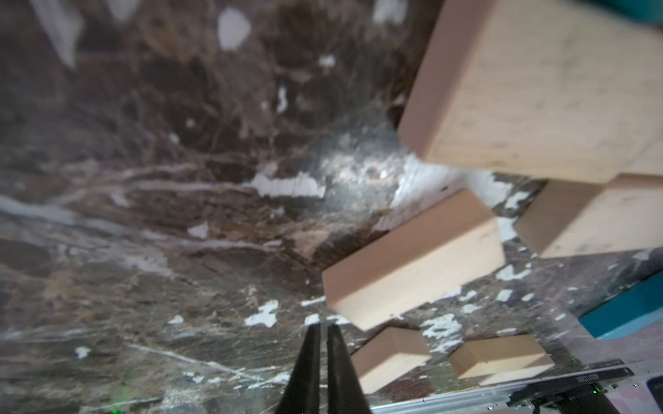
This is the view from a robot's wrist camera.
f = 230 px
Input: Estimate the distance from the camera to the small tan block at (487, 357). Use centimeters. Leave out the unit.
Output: 16.3
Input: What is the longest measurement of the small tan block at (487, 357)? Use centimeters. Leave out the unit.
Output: 6.8
